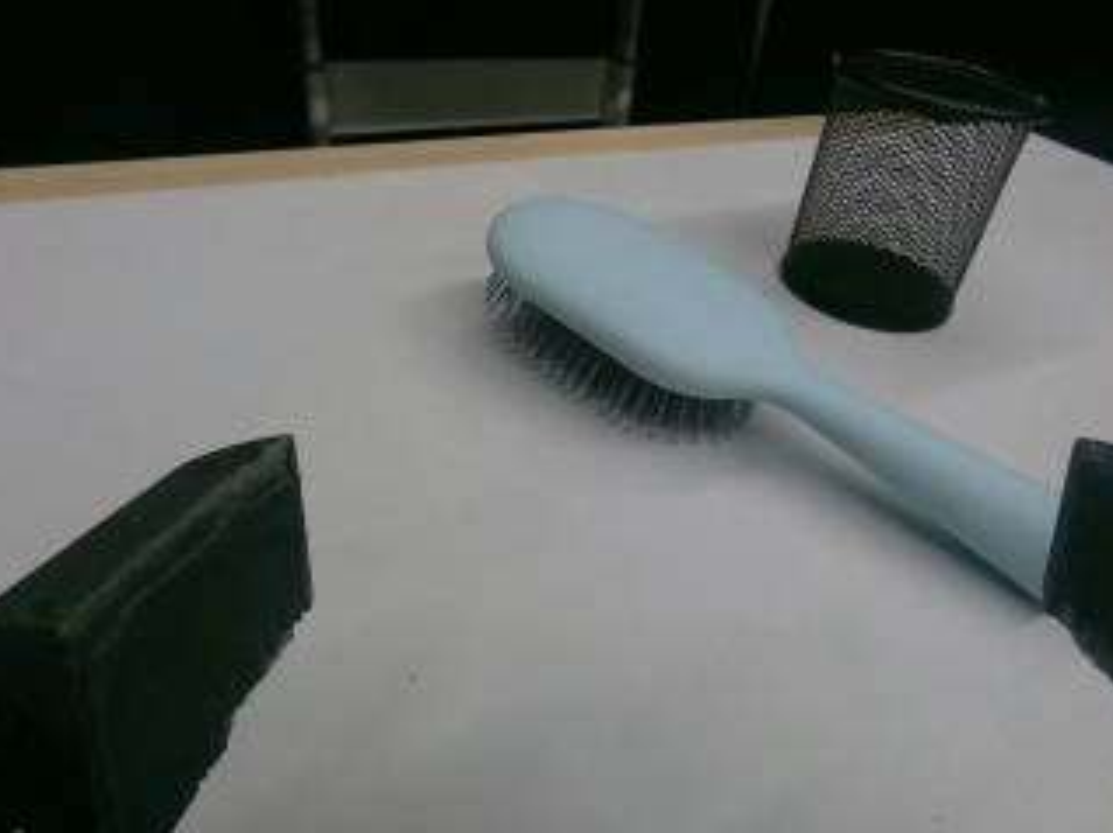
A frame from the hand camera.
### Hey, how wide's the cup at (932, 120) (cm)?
7.5 cm

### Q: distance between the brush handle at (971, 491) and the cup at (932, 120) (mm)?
149 mm

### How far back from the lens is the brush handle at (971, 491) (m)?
0.219 m

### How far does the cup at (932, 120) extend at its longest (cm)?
12.5 cm

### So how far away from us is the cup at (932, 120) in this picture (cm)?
28.4 cm

